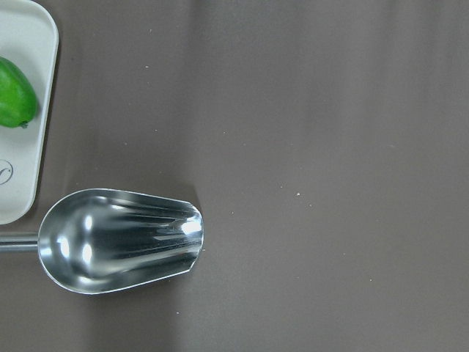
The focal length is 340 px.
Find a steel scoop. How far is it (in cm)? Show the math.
Pixel: (121, 239)
Edge pixels: (101, 188), (101, 292)
Apparent size = 292 − 188 = 104 px
Physical size ≈ 9.8 cm
Distance from the camera = focal length × physical size ÷ apparent size = 340 × 9.8 ÷ 104 = 32.0 cm
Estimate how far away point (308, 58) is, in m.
0.348
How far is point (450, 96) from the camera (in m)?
0.355
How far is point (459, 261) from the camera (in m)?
0.363
